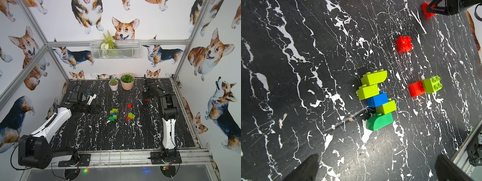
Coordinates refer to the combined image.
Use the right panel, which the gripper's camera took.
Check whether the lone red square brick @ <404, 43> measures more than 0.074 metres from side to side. No.
